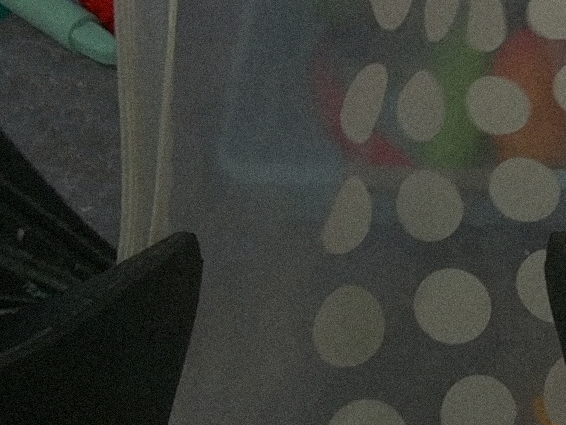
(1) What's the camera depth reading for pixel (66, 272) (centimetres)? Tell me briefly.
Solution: In camera coordinates, pixel (66, 272) has a depth of 14.4 centimeters.
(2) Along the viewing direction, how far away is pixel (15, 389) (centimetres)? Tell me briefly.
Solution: Looking through the camera, pixel (15, 389) is about 8.1 centimeters away.
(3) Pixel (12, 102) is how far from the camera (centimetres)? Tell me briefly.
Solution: Measured from the camera, pixel (12, 102) is 47.7 centimeters away.
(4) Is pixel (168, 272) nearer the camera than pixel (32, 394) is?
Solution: no
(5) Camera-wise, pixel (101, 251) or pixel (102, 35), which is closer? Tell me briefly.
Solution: From the camera's viewpoint, the closer of pixel (101, 251) and pixel (102, 35) is pixel (101, 251).
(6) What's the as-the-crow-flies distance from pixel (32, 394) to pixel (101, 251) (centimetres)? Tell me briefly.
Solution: The straight-line distance between pixel (32, 394) and pixel (101, 251) is 7.1 centimeters.
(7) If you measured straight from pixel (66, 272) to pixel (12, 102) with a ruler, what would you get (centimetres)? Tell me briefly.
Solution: Straight-line distance, pixel (66, 272) to pixel (12, 102): 37.7 centimeters.
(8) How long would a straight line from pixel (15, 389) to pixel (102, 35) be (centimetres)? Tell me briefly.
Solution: The vector from pixel (15, 389) to pixel (102, 35) has a length of 41.7 centimeters.
